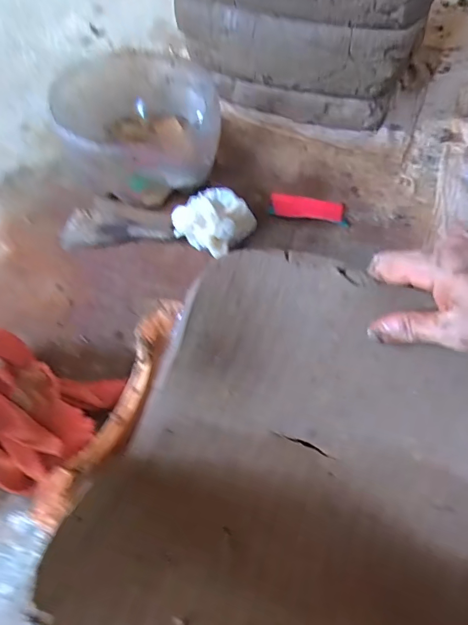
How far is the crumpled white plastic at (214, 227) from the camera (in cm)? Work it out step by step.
Edges: (176, 238), (233, 192)
Actual size ~ 10.5 cm
Size in the image = sqrt((233 - 176)**2 + (238 - 192)**2) = 73 px
Focal length ~ 420 px
Depth = focal length * actual size / size in the image = 420 * 10.5 / 73 = 60.4 cm
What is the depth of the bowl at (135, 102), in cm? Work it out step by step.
Edges: (52, 119), (221, 119)
Actual size ~ 27.3 cm
Size in the image = 221 - 52 = 169 px
Depth = focal length * actual size / size in the image = 420 * 27.3 / 169 = 67.8 cm
